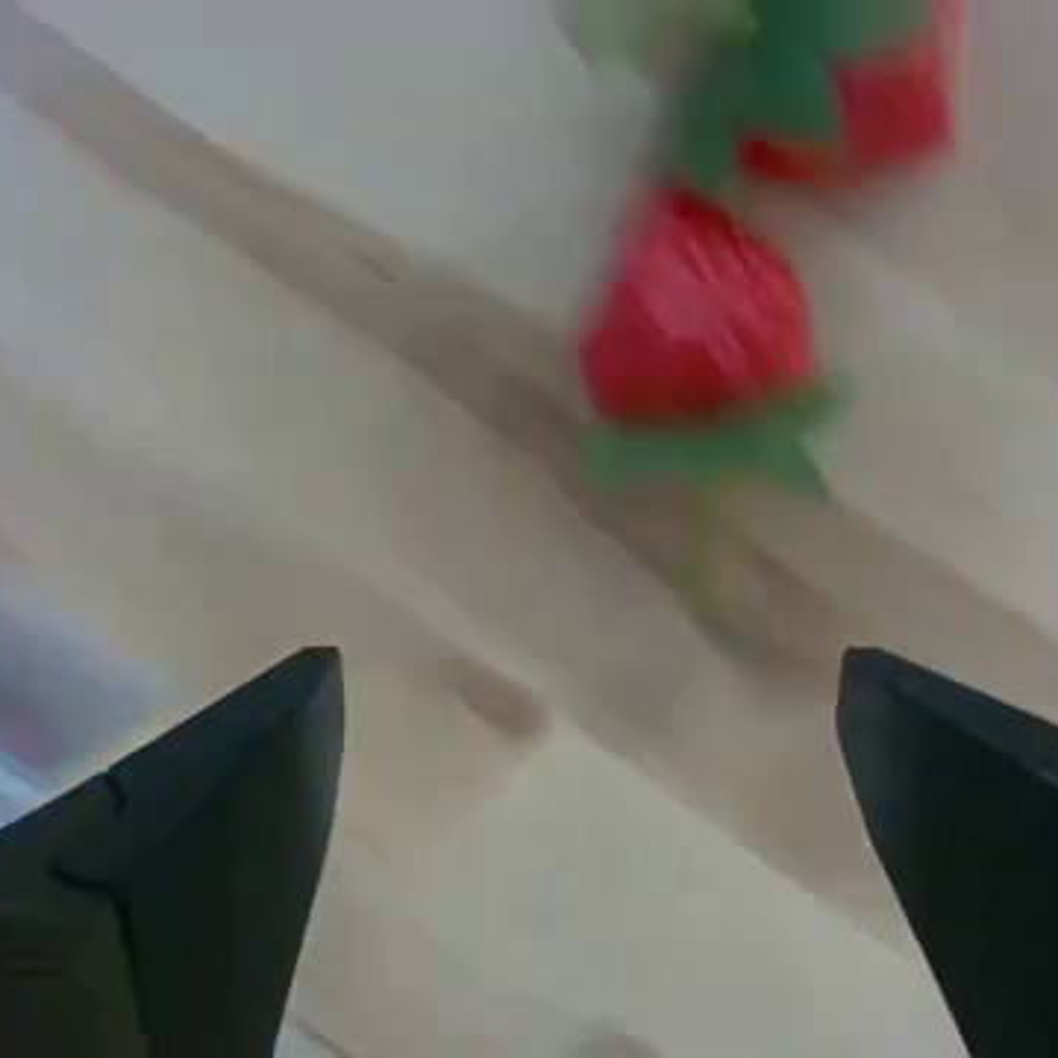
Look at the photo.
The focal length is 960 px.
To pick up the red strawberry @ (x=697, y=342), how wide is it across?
2.9 cm
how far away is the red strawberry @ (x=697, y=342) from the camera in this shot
11.9 cm
